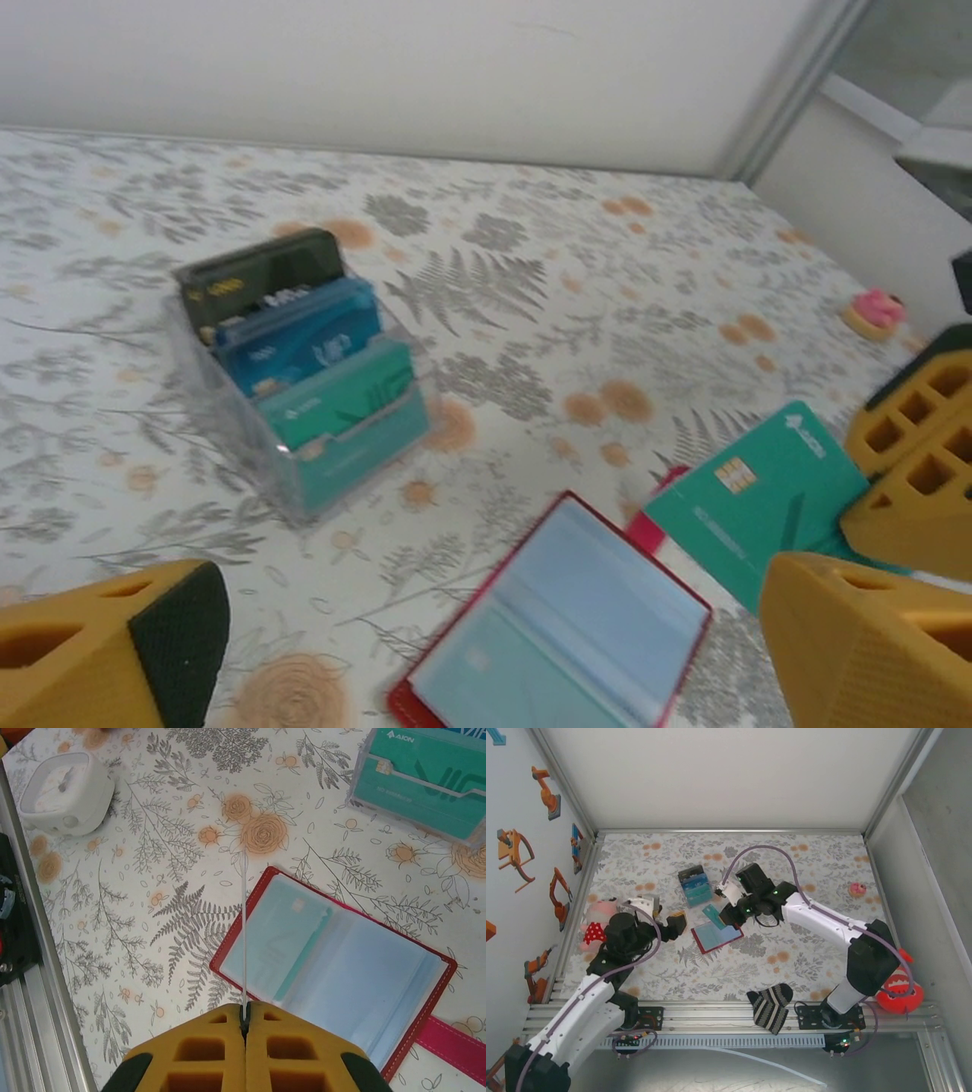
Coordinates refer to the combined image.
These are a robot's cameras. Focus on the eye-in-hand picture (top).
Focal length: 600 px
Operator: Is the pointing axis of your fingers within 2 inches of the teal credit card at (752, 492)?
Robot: No
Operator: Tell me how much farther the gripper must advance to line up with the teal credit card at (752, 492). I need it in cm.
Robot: 7.3
